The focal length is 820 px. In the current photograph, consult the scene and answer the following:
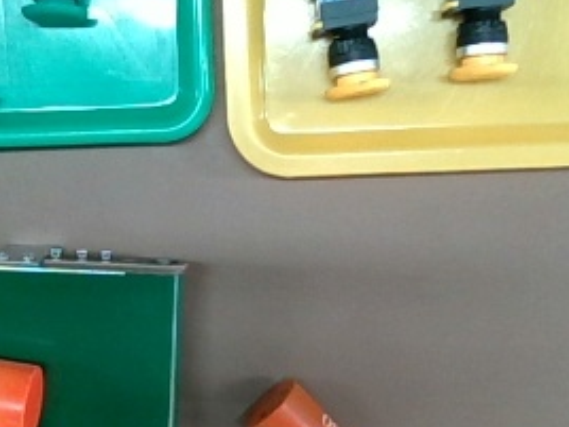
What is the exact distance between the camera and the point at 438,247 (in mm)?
540

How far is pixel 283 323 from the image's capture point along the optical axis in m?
0.539

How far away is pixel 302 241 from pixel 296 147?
0.062 metres

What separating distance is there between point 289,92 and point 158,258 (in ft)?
0.434

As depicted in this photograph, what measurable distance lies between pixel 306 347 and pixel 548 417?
0.171m

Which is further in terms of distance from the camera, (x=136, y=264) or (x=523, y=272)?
(x=523, y=272)

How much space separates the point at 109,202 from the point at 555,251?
287 mm

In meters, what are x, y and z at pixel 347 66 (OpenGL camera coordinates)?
(0.035, 0.083, -0.496)

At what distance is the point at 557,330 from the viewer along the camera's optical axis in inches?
21.70

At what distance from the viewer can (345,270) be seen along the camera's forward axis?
21.16 inches

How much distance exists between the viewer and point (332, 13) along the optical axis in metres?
0.489

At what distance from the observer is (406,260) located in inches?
21.24

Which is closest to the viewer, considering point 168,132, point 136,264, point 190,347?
point 136,264

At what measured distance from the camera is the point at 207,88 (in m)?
0.503

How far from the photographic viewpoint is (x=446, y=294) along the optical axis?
21.40 inches

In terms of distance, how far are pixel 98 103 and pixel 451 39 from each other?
21.8 cm

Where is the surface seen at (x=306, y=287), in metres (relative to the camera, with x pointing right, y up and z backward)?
(0.014, -0.049, -0.537)

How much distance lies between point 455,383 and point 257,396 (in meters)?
0.132

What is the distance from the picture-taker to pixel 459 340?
548 millimetres

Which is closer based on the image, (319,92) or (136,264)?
(136,264)

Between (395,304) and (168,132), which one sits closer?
(168,132)

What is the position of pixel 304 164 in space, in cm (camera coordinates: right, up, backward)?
(1.1, 2.8, -50.7)

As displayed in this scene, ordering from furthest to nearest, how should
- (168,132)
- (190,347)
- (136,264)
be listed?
(190,347)
(168,132)
(136,264)
